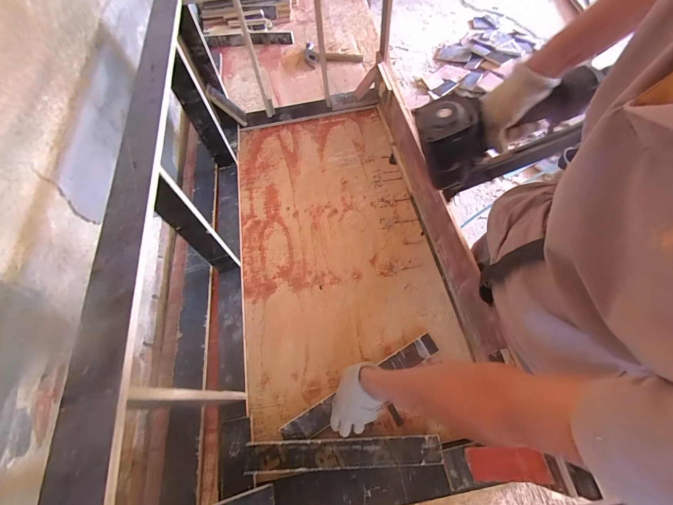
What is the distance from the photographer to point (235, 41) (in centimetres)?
133.4

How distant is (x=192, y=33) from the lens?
0.855 m

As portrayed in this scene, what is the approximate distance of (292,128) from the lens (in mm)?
1073

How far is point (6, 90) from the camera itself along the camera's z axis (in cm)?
47.0

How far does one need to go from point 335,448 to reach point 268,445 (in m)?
0.129

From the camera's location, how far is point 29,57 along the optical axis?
0.525m

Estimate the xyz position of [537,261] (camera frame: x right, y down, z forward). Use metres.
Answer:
(0.252, 0.011, 0.378)

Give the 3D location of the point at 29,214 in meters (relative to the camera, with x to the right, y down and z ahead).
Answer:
(-0.485, -0.060, 0.475)

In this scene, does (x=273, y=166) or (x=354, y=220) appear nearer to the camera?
(x=354, y=220)

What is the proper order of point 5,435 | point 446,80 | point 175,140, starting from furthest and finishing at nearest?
point 446,80
point 175,140
point 5,435

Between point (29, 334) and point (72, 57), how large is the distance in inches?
22.21

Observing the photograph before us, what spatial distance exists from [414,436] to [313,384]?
230mm

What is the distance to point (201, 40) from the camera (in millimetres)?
896

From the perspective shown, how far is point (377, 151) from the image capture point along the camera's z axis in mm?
996

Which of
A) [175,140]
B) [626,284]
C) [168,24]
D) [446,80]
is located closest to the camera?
[626,284]

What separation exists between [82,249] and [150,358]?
0.286m

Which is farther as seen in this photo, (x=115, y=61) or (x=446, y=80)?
(x=446, y=80)

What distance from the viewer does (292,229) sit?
0.864 meters

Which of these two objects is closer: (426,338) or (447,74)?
(426,338)

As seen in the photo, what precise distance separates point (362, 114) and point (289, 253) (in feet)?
1.982

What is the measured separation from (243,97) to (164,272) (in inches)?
30.24

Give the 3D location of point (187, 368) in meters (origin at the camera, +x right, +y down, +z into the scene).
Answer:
(-0.328, 0.257, 0.665)

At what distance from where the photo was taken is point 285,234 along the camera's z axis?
2.818 feet
